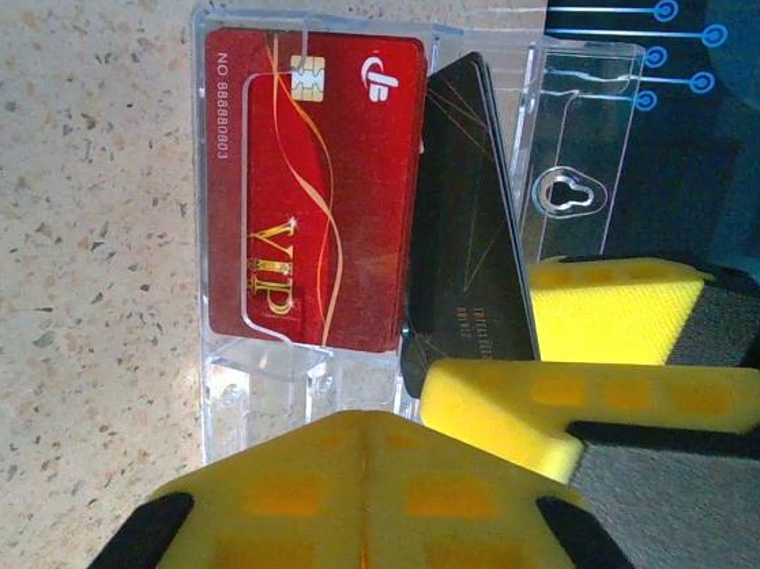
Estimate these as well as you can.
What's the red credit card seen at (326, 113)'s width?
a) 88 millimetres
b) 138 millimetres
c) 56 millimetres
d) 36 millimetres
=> c
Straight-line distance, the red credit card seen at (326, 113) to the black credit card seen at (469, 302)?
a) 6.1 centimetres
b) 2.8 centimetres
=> a
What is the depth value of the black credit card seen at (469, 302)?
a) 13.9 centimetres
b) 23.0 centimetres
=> a
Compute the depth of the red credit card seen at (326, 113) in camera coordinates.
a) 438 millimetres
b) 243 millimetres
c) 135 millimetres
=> c
